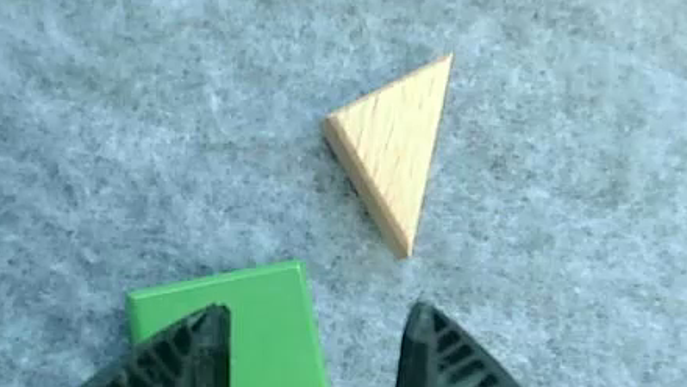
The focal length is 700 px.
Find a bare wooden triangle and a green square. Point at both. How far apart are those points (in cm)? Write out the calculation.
Bare wooden triangle: at (395, 145), depth ~ 15.0 cm
Green square: at (242, 362), depth ~ 13.6 cm
Difference across the image ~ 5.4 cm
Depth difference = 15.0 - 13.6 = 1.4 cm
Total distance = sqrt(difference across the image**2 + depth difference**2) = sqrt(5.4**2 + 1.4**2) = 5.6 cm
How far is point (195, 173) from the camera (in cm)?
15.0
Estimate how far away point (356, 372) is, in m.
0.149
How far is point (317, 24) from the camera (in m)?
0.163
